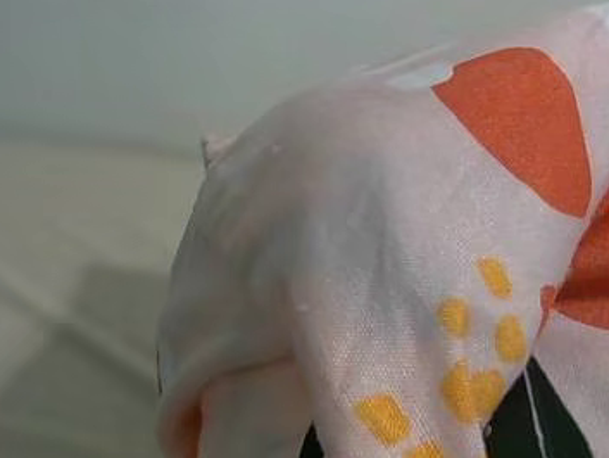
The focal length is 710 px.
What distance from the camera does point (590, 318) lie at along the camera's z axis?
116 mm

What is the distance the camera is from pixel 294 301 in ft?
0.24

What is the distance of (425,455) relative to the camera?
6.6 cm

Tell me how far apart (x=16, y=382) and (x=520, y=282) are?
54.3 cm

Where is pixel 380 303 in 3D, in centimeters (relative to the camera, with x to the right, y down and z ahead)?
(0.8, 0.7, 7.1)

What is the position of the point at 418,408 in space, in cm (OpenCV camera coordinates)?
(1.1, 1.7, 6.7)

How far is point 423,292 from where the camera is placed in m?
0.07

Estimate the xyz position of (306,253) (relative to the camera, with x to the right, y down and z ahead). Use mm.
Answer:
(0, 3, 77)

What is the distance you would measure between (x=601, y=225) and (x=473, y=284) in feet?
0.14

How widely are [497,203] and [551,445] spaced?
0.03 metres

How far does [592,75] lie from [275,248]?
0.190 feet

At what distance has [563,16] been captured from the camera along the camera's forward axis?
11.4 centimetres

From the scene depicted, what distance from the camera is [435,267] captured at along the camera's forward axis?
73 millimetres

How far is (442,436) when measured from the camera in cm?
6.6

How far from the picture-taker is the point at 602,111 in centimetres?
10.2

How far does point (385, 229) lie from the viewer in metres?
0.07
